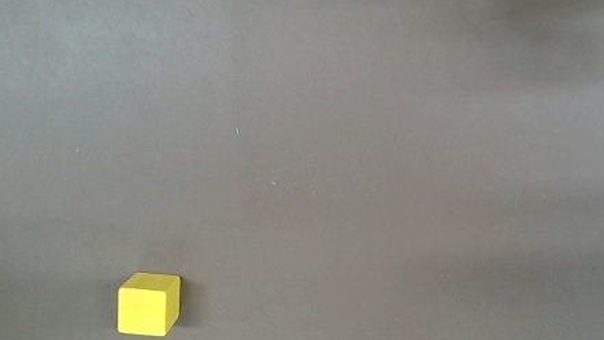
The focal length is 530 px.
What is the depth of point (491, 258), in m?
0.578
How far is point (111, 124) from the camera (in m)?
0.557
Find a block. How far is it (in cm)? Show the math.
Position in the image: (149, 298)
Edge pixels: (149, 273), (149, 335)
Apparent size = 335 − 273 = 62 px
True size ≈ 6.5 cm
Depth = focal length × true size ÷ apparent size = 530 × 6.5 ÷ 62 = 55.6 cm
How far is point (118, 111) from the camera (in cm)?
55.5
